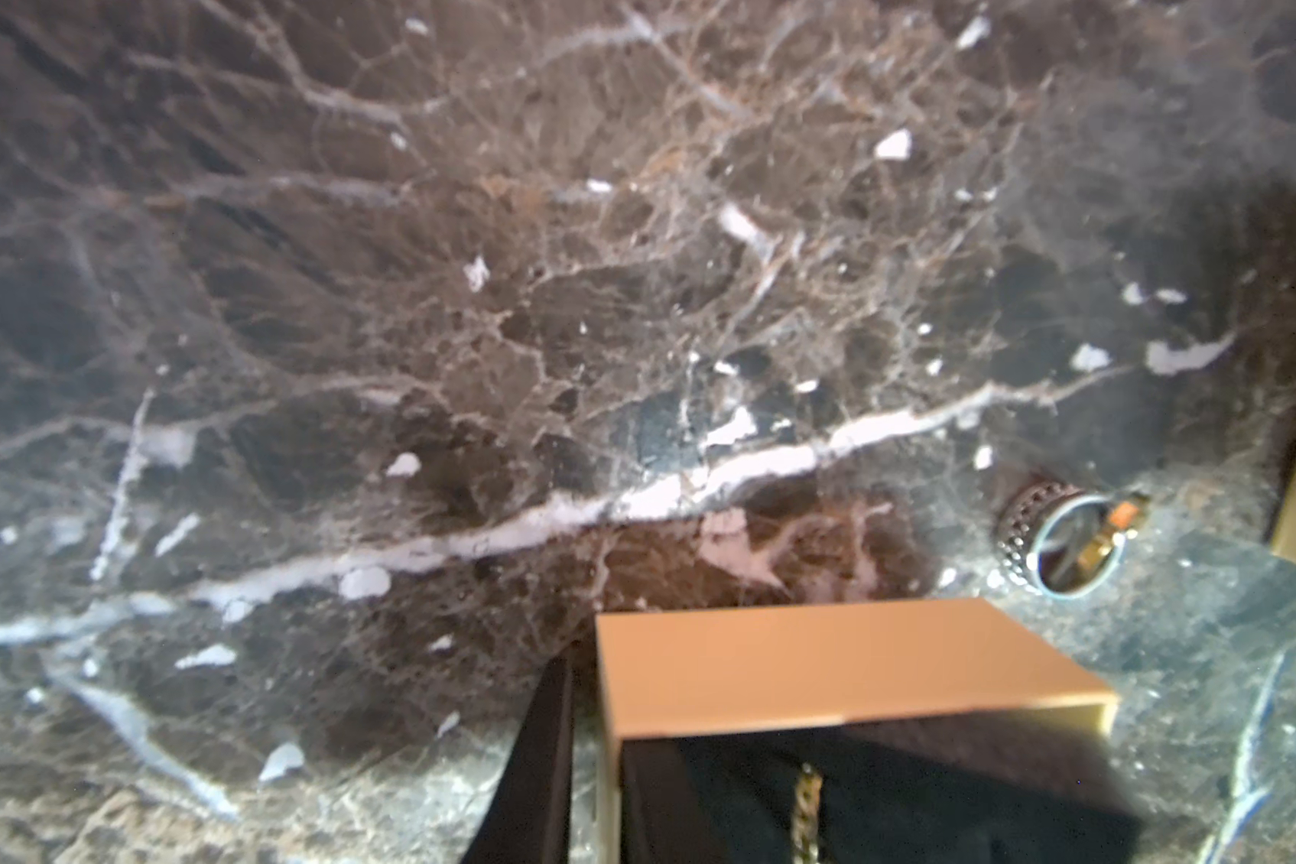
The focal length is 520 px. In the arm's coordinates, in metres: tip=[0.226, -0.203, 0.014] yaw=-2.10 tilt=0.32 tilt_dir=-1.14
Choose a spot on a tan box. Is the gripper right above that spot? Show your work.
Tan box: at (781, 667)
Where the gripper would land: (584, 672)
Gap right in the image ≈ 0.027 m
Gap up in the image ≈ 0.013 m
Image right, in the arm's axes = (cos(yaw), sin(yaw)) = (cos(-2.10), sin(-2.10)) = (-0.505, -0.863)
Image up, in the arm's axes = (-sin(yaw), cos(yaw)) = (0.863, -0.505)
Move = gap right × image right + gap up × image up = 0.027 × (-0.505, -0.863) + 0.013 × (0.863, -0.505) = (-0.002, -0.030) m
Target = tip + move = (0.226, -0.203) + (-0.002, -0.030) = (0.224, -0.233) m
Length of the move = √((-0.002)² + (-0.030)²) = 0.030 m
Lined up (within 0.02 m)? 0.030 ≥ 0.02, so no
